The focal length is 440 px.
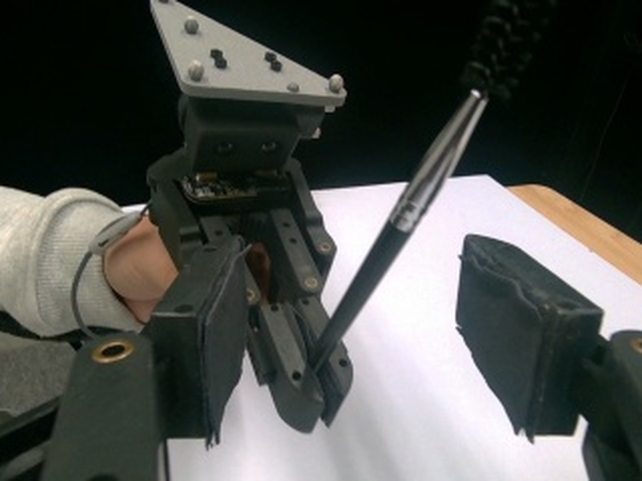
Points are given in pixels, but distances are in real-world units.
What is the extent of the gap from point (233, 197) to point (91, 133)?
86.2cm

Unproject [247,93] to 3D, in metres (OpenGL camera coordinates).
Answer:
(-0.027, 0.055, -0.162)

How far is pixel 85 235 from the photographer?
0.257 metres

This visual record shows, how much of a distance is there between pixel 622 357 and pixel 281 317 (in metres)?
0.108

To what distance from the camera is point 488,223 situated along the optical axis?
0.519 meters

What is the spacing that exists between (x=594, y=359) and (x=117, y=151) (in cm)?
101.8

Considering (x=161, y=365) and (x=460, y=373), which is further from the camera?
(x=460, y=373)

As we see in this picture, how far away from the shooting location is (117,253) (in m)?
0.229

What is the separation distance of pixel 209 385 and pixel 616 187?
165.7 cm

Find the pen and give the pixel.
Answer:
(392,235)

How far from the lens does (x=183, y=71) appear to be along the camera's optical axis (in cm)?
15.5

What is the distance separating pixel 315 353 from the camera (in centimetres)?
13.6

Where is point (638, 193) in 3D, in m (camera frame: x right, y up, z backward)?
(0.995, 0.148, -1.372)

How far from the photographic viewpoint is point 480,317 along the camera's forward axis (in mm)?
89

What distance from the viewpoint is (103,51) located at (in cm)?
83.0

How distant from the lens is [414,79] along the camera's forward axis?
3.447 ft

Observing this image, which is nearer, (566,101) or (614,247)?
(614,247)

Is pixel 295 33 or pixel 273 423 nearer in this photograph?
pixel 273 423
